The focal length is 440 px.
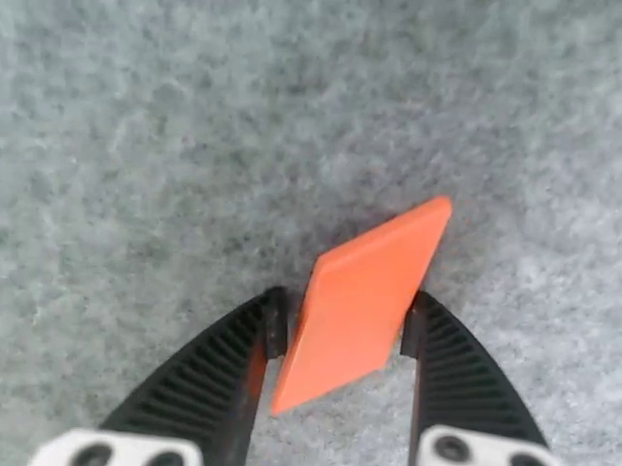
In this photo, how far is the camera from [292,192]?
11.2cm

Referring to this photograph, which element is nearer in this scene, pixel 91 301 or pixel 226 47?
pixel 226 47

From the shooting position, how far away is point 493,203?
0.115 m

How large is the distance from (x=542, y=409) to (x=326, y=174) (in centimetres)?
10.5

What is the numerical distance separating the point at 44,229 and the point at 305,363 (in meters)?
0.077

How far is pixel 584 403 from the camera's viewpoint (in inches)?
5.55

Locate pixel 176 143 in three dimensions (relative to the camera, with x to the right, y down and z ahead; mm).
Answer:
(-31, -20, 106)

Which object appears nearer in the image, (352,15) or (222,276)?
(352,15)

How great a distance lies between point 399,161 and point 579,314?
72mm

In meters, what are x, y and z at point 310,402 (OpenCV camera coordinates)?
(0.001, 0.054, 0.137)

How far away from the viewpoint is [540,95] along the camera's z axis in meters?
0.105

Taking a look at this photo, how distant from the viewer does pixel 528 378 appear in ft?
0.448

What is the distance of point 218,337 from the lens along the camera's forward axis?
0.103 meters

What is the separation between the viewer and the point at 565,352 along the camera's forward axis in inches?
5.25

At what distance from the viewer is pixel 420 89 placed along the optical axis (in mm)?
103

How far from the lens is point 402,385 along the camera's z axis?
0.136 metres

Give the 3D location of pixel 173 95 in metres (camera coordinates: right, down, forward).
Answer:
(-0.031, -0.030, 0.102)

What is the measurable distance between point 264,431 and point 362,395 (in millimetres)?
33

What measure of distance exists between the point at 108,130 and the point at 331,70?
2.13 inches
